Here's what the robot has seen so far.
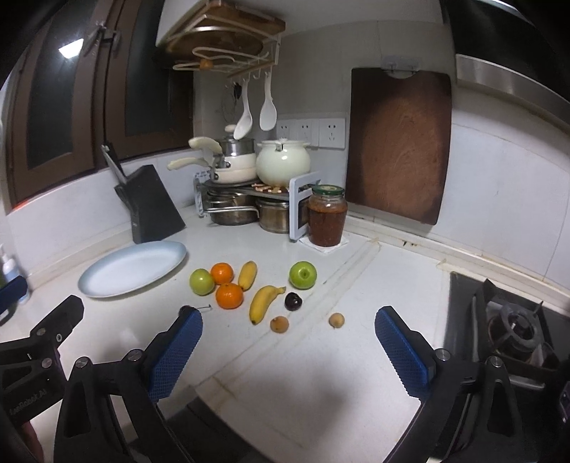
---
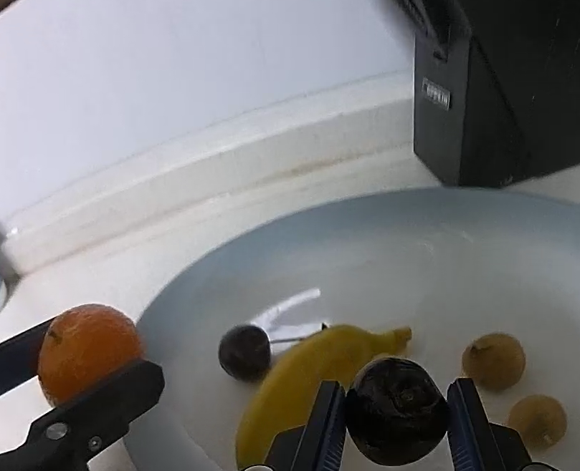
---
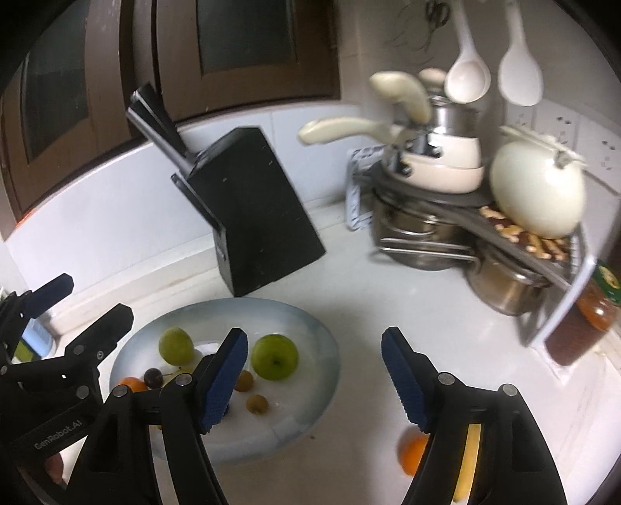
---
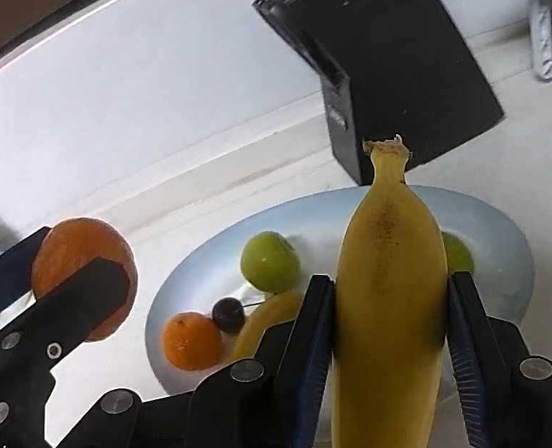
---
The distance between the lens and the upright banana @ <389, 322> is 4.0 in.
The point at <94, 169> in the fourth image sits 19.3 in from the camera.
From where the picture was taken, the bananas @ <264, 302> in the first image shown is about 13.6 in away.
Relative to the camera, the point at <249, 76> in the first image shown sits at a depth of 21.2 in.
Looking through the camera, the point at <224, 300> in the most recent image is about 13.7 in away.
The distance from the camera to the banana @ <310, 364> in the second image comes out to 7.2 in.
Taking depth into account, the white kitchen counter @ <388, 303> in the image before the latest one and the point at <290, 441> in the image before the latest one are 8.8 in apart.
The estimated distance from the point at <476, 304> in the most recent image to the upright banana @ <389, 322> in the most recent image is 0.8 in.
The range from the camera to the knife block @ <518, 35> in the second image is 8.5 in.
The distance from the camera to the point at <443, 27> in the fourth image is 12.8 in.
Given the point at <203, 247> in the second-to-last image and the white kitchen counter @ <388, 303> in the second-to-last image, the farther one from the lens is the point at <203, 247> in the second-to-last image.
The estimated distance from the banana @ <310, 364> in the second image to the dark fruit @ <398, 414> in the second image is 3.3 in.
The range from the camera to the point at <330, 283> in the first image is 16.7 in.
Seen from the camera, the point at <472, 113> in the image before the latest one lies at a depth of 9.2 in.
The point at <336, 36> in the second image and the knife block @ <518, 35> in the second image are 6.0 in apart.
